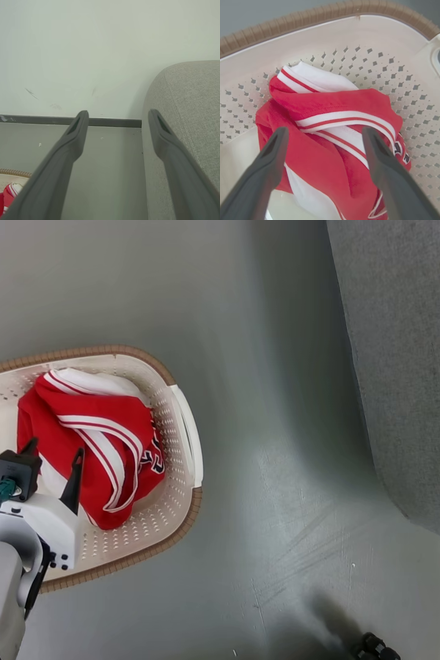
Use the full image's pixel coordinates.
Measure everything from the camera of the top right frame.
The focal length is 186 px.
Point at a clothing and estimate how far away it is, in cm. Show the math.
Location: (333, 145)
Opposite edges: (303, 207), (356, 87)
Apparent size = √((356 − 303)² + (207 − 87)²) = 131 px
Actual size ≈ 13.1 cm
Distance from the camera = focal length × actual size ÷ apparent size = 186 × 13.1 ÷ 131 = 18.6 cm
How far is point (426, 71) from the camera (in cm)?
17.0
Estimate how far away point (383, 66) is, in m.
0.195
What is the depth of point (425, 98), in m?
0.184
